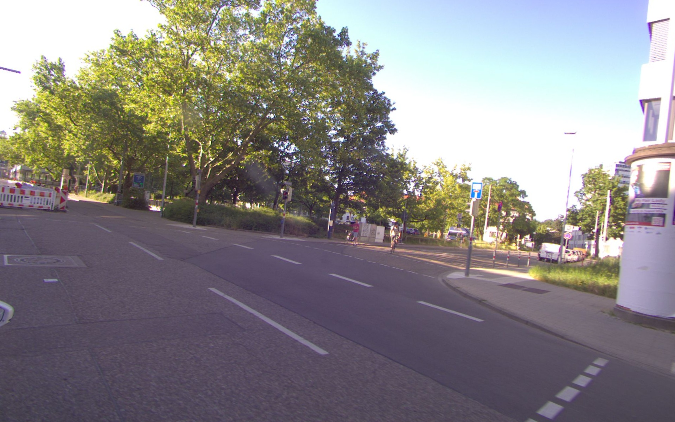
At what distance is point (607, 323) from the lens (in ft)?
25.7

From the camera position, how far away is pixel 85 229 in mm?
12681

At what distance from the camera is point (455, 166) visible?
45.0 meters

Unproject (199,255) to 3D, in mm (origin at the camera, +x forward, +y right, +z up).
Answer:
(9889, -3968, -956)

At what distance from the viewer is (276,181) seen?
3517cm

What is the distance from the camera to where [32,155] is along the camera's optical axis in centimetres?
5837

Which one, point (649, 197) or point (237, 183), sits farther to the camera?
point (237, 183)

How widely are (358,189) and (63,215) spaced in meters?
22.0

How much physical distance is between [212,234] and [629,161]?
17.1 metres

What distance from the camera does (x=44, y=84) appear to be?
31.4 meters

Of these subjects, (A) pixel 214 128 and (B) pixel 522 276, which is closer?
(B) pixel 522 276

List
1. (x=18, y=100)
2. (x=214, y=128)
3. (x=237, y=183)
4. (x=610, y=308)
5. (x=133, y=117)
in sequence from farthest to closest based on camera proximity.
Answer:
(x=18, y=100)
(x=237, y=183)
(x=133, y=117)
(x=214, y=128)
(x=610, y=308)

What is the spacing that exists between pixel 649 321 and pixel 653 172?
3365mm

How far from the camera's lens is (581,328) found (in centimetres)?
718

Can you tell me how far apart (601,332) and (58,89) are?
140 ft

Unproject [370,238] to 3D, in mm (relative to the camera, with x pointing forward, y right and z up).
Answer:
(29450, 2624, -1439)

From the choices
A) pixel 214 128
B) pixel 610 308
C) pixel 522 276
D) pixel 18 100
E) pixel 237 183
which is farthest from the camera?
pixel 18 100

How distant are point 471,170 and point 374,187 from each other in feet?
59.4

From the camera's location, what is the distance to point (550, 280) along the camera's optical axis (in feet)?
45.9

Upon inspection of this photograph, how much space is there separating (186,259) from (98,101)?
30829 millimetres

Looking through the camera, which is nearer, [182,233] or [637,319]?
[637,319]

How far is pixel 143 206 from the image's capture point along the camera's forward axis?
116 feet

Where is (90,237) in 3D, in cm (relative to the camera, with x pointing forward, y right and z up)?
(1047, -750, -51)
